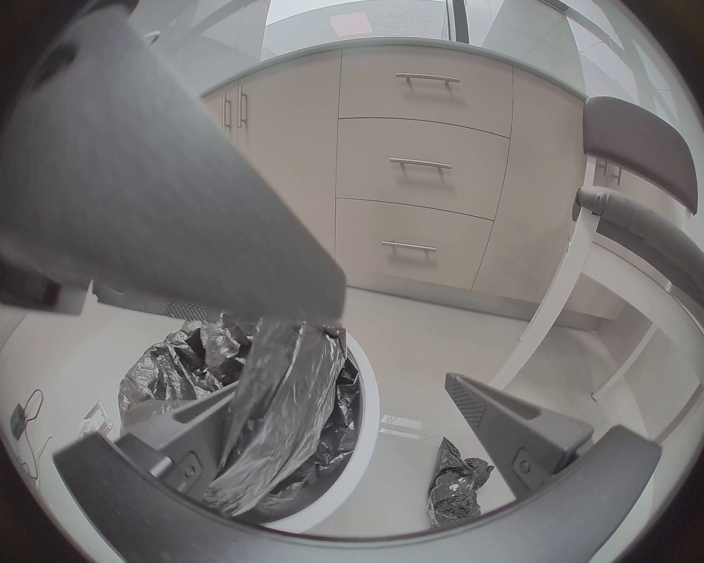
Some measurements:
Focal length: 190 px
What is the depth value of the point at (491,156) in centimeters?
Maybe 35.5cm.
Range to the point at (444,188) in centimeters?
It's 43.3cm away.
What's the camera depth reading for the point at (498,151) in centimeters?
Depth: 34.2cm.
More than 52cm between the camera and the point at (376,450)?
no
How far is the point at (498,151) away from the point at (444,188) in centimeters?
Roughly 17.7cm.
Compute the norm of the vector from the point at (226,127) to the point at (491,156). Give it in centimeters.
Close to 84.4cm.
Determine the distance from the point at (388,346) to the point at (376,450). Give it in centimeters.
That's roughly 26.2cm.
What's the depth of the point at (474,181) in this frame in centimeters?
It's 40.1cm away.
